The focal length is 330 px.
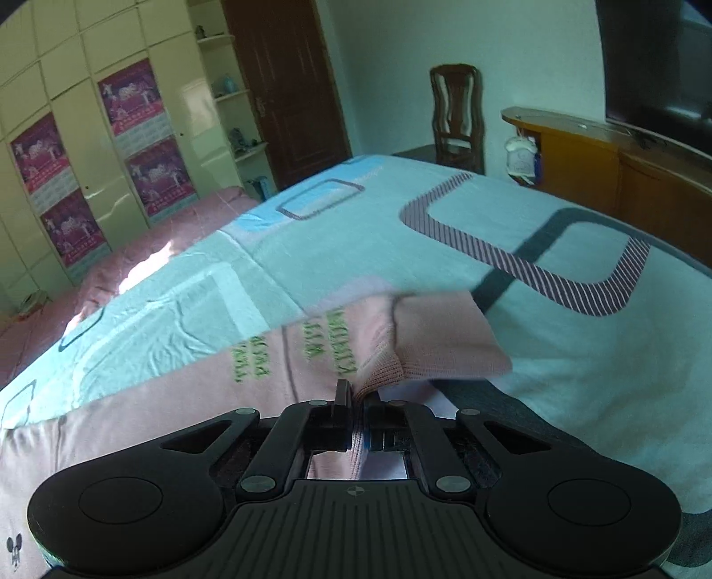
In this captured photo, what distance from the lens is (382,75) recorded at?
2203 millimetres

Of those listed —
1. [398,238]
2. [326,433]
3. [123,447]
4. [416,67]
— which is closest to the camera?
[326,433]

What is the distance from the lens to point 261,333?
10.10 inches

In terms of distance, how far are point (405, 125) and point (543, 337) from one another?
2653 mm

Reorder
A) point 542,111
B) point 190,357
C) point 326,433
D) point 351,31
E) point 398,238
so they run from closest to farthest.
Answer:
point 326,433
point 190,357
point 398,238
point 542,111
point 351,31

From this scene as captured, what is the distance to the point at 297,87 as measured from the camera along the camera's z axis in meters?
2.477

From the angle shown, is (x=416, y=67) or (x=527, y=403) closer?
(x=527, y=403)

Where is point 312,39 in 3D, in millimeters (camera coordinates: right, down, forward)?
(-399, -2431, 2286)

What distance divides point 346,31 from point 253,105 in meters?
1.061

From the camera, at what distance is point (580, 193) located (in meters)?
1.122

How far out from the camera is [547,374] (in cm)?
16.5

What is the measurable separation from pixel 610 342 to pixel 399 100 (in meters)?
2.653

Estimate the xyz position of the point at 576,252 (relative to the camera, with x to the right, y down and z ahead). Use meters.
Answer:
(0.176, -0.044, 0.223)

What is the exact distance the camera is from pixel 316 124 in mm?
2743

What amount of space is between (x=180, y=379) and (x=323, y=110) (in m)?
3.114

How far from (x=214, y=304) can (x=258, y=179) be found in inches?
98.54

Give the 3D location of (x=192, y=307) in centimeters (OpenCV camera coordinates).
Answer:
(-17.2, 0.1, 32.0)

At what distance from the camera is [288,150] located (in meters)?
2.709

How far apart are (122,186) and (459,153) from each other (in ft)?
7.422

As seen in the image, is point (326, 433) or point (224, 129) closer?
point (326, 433)

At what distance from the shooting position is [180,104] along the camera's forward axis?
1.708 meters

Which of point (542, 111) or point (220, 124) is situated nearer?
point (542, 111)

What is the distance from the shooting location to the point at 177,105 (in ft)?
5.577
